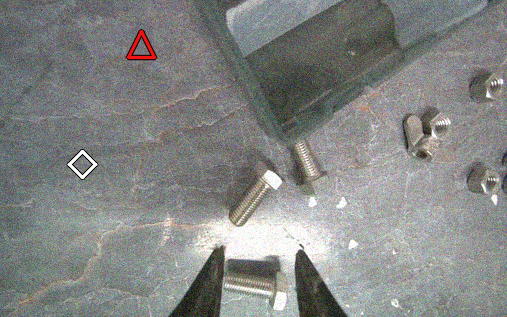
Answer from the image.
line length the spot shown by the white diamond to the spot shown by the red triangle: 9.2 centimetres
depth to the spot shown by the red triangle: 12.8 centimetres
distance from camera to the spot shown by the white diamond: 12.7 centimetres
